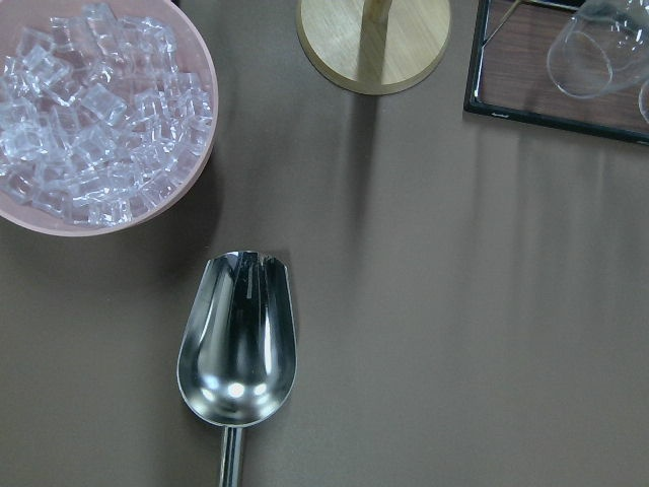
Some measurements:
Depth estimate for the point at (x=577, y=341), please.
17.4 in
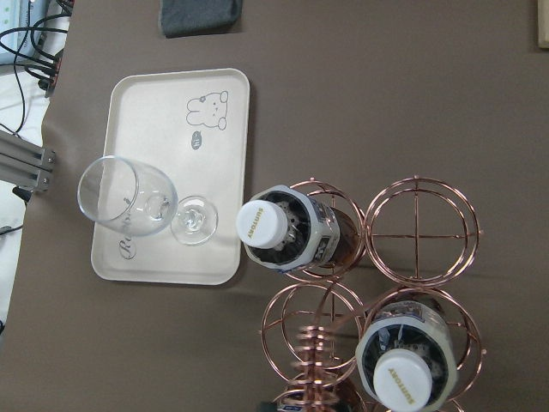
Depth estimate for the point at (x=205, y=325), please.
20.7 in
